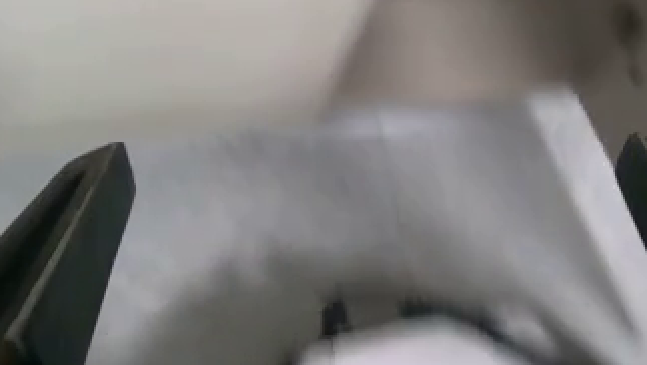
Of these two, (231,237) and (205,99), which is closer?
(205,99)

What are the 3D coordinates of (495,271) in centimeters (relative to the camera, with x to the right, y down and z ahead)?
(24.4, 12.7, 92.1)

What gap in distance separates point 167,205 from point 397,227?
316 millimetres

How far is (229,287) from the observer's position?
84.0 centimetres

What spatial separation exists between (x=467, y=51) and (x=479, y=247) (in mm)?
277

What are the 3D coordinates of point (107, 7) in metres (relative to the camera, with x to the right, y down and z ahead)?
(-0.166, -0.134, 0.497)

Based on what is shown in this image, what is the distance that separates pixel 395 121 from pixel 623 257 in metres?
0.400

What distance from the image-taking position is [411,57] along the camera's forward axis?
838 mm

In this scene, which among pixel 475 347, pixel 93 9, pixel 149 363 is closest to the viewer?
pixel 93 9

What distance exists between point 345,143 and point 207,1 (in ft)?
1.477

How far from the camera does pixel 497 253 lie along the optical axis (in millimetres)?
931

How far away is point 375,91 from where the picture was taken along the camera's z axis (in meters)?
0.814

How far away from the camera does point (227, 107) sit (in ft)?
2.339

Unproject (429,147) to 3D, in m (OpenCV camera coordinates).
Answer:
(0.156, -0.052, 0.964)

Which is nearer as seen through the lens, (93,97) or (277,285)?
(93,97)

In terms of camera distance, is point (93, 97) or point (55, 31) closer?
point (55, 31)

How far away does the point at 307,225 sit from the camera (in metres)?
0.887

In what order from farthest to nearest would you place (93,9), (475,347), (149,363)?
(149,363), (475,347), (93,9)

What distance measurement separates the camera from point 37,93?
0.600 metres

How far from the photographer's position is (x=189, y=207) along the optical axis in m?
0.860

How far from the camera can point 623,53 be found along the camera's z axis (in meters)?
0.795

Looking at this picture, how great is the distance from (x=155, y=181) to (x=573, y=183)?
0.621 metres

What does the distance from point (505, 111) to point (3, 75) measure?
2.367 ft
